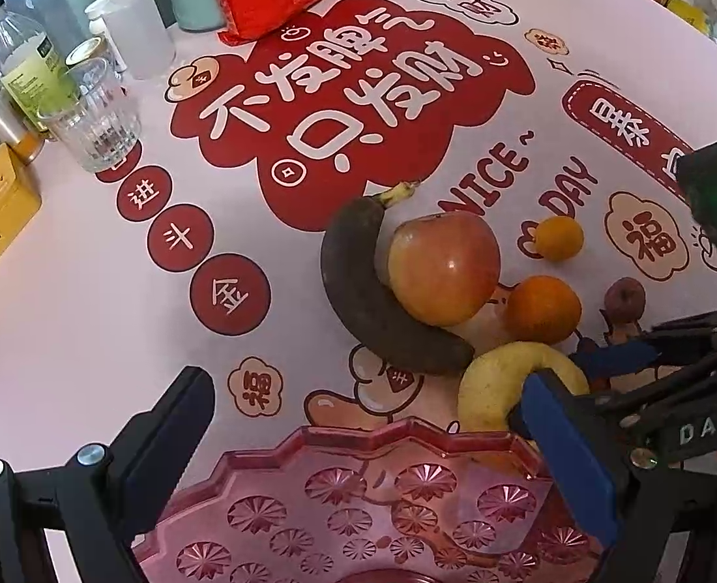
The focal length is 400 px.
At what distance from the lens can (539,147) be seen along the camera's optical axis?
0.303 meters

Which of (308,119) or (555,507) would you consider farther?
(308,119)

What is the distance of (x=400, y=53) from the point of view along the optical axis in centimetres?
35.8

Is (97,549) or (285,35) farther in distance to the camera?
(285,35)

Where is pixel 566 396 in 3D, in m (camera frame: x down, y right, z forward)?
(0.028, 0.053, 0.091)

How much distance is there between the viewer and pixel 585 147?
303 millimetres

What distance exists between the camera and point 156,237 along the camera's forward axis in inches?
11.29

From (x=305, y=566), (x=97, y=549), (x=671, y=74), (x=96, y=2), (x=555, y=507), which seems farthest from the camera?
(x=671, y=74)

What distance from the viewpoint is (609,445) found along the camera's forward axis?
7.2 centimetres

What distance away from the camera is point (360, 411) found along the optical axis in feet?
0.766

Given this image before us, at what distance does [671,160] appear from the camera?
0.296 m

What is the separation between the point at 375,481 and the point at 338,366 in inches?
3.29

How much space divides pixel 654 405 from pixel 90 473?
16.3 cm

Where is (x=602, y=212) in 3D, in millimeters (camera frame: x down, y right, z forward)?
(-60, 197, 277)

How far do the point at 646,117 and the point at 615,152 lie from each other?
9.3 cm

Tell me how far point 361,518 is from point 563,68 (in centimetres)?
45.3

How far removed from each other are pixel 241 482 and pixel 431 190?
0.763 ft

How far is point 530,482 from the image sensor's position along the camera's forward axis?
15.9 centimetres

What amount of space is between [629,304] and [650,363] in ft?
0.181

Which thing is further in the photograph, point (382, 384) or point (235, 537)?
point (382, 384)

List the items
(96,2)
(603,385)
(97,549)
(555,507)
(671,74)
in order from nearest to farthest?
1. (97,549)
2. (555,507)
3. (603,385)
4. (96,2)
5. (671,74)

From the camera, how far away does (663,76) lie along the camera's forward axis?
35.0 centimetres

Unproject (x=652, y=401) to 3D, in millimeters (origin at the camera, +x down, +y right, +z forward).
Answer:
(41, 102, 109)
